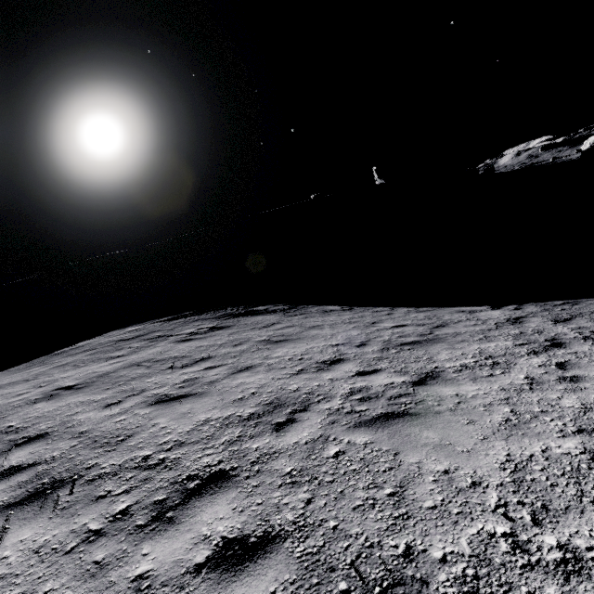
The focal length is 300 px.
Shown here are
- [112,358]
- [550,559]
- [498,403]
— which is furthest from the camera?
[112,358]

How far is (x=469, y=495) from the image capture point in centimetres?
269

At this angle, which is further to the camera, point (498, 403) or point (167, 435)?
point (167, 435)

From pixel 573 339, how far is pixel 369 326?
5.15m

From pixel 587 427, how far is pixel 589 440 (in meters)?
0.29

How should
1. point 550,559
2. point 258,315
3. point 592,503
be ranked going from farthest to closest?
point 258,315, point 592,503, point 550,559

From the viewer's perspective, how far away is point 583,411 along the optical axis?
3.73 m

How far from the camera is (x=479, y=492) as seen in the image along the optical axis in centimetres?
271

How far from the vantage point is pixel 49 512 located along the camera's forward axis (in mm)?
3299

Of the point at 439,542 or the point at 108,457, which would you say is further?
the point at 108,457

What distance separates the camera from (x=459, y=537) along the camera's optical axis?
2311mm

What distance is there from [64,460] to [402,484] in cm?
474

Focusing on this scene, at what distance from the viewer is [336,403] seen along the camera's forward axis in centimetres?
492

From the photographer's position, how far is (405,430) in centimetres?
387

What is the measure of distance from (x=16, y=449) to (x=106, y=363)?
17.8 feet

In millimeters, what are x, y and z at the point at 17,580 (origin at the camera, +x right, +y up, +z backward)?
(-2355, -2387, -2500)

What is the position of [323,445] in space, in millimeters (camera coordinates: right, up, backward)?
(335, -1885, -3758)

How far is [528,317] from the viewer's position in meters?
8.72

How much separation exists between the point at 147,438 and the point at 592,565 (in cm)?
505

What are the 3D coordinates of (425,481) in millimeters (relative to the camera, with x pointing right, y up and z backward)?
(1268, -1817, -2930)

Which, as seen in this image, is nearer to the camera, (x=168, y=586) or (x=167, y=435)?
(x=168, y=586)

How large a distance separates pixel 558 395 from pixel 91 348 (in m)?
16.8

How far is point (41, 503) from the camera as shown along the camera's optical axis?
137 inches
